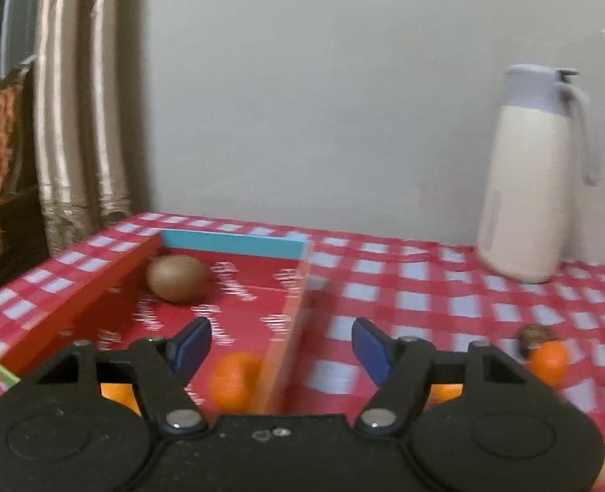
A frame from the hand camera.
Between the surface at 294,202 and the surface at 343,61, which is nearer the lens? surface at 343,61
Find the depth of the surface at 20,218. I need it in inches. 21
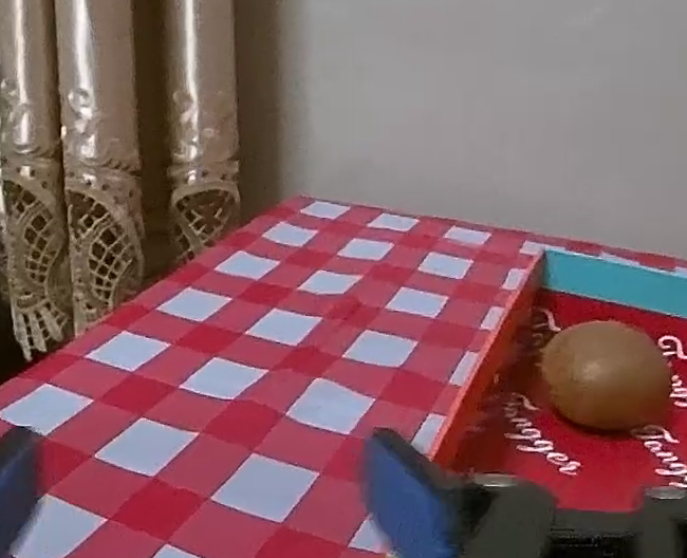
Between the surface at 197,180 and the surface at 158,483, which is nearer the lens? surface at 158,483
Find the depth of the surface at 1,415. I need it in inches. 13
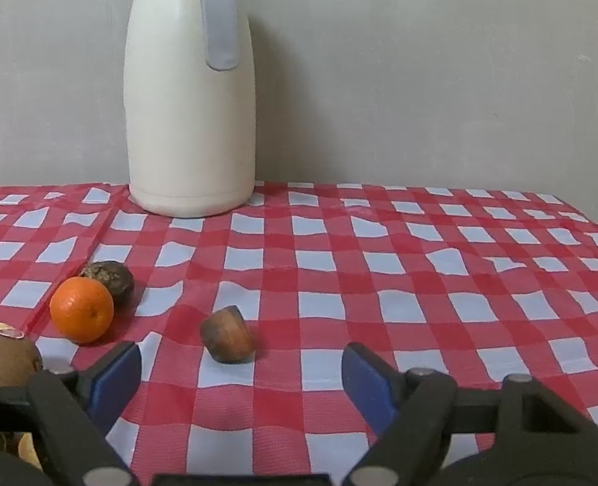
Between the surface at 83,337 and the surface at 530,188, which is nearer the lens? surface at 83,337
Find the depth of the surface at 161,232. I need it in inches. 15
